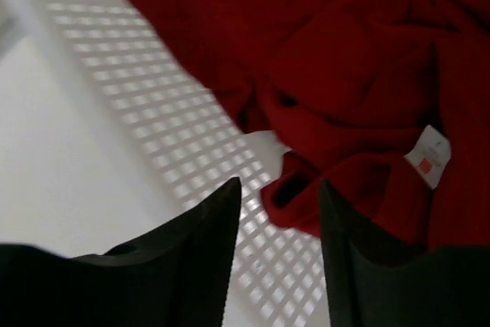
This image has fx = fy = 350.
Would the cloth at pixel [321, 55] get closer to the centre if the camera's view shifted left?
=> No.
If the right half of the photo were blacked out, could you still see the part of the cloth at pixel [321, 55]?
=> No.
